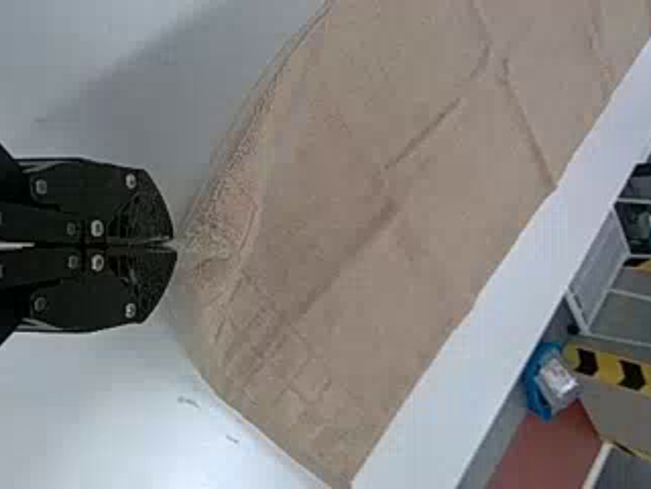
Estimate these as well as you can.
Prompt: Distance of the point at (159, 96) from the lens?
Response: 27.8 cm

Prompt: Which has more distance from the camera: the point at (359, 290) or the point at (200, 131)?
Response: the point at (359, 290)

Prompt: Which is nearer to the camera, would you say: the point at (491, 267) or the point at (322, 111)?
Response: the point at (322, 111)

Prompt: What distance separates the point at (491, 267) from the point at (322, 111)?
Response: 25.8 cm

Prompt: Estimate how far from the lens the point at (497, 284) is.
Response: 48.9 cm

